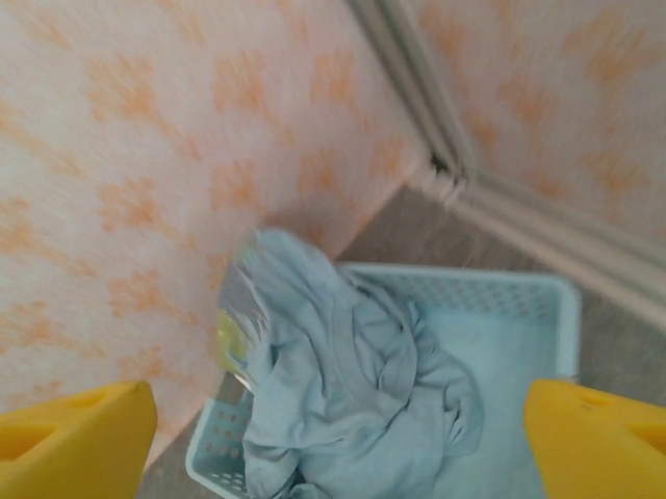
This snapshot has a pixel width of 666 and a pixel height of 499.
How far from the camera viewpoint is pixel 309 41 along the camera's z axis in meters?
0.367

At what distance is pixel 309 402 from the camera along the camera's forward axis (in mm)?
341

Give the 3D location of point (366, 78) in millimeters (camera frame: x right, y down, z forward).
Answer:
(30, -173, 419)

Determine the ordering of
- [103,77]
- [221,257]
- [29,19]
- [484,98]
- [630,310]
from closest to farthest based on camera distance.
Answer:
[29,19] < [103,77] < [630,310] < [484,98] < [221,257]

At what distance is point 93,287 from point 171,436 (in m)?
0.236

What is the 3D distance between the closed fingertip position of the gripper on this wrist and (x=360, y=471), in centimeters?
26.9

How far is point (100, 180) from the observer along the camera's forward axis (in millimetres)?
327

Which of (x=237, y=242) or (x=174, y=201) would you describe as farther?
(x=237, y=242)

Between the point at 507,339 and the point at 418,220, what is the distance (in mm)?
168

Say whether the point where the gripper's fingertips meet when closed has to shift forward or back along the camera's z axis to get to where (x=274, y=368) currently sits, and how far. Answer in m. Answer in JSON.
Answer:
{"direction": "forward", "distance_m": 0.253}

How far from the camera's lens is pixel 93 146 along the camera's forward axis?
0.312m

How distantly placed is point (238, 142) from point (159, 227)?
10.7 cm

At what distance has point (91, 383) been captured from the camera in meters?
0.411

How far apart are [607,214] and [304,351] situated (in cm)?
30.5

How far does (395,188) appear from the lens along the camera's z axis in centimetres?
50.4

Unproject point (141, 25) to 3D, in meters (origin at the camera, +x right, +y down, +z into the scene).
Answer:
(-0.142, -0.160, 0.292)

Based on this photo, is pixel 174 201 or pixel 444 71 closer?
pixel 174 201

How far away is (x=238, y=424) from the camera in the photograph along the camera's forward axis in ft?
1.294

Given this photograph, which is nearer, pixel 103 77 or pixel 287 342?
pixel 103 77

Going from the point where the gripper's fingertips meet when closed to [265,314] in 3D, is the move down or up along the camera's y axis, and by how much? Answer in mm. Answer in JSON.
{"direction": "down", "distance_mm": 23}

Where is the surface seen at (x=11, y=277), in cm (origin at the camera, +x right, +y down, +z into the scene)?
(-26.2, 2.5, 32.5)

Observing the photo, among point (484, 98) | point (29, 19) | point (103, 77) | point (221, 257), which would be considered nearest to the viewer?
point (29, 19)

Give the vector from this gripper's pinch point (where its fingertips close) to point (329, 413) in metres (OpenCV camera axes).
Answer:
(-0.007, 0.104, 0.245)

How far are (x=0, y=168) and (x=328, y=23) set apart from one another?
0.287m

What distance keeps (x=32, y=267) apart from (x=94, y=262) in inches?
1.72

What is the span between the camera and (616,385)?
11.70 inches

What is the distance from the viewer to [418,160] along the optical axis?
1.657 feet
